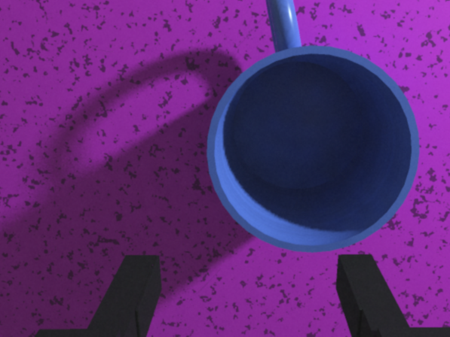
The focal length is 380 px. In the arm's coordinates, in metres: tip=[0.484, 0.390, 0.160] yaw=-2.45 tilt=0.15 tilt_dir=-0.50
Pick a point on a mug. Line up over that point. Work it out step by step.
Mug: at (311, 141)
Spot straight below the gripper: (257, 190)
Offset right in the image ≈ 0.033 m
Offset up in the image ≈ 0.031 m
Image right, in the arm's axes = (cos(yaw), sin(yaw)) = (cos(-2.45), sin(-2.45)) = (-0.770, -0.638)
Image up, in the arm's axes = (-sin(yaw), cos(yaw)) = (0.638, -0.770)
Move = offset right * image right + offset up * image up = 0.033 * (-0.770, -0.638) + 0.031 * (0.638, -0.770) = (-0.006, -0.045) m
New position = tip + move = (0.484, 0.390) + (-0.006, -0.045) = (0.478, 0.345) m
Length of the move = sqrt((-0.006)^2 + (-0.045)^2) = 0.045 m
Lined up to begin with (within 0.02 m)? 0.045 >= 0.02, so no
